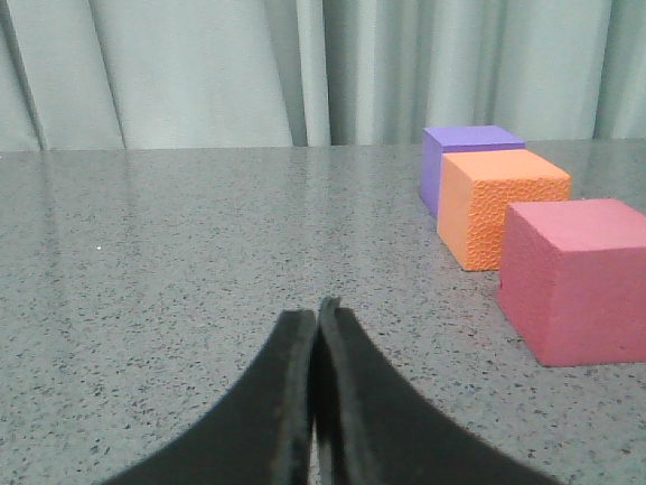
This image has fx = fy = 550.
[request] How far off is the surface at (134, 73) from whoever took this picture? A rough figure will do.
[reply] 0.61 m
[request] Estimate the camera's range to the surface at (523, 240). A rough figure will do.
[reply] 0.27 m
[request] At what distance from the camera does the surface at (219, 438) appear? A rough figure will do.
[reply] 0.07 m
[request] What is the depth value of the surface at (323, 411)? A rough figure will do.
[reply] 0.10 m
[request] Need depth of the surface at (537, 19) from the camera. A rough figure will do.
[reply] 0.60 m
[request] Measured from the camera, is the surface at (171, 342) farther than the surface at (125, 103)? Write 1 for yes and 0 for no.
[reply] 0
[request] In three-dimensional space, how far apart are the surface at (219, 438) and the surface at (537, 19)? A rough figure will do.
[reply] 0.65 m
